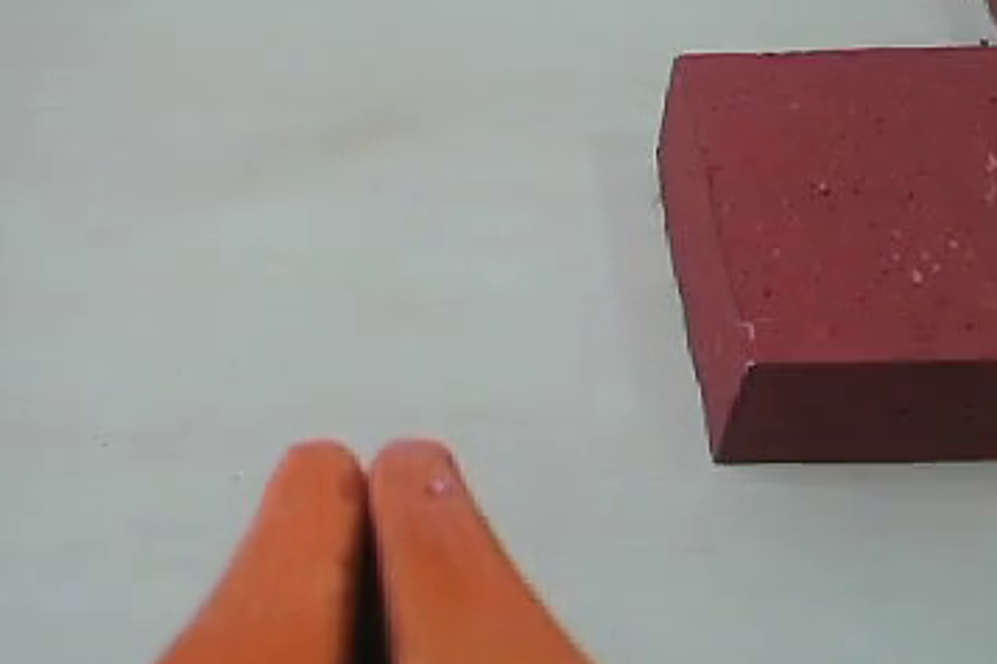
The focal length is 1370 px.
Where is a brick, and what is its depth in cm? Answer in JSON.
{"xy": [948, 249], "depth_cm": 37.2}
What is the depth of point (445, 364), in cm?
41.3
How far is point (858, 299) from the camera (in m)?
0.36
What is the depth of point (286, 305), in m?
0.43
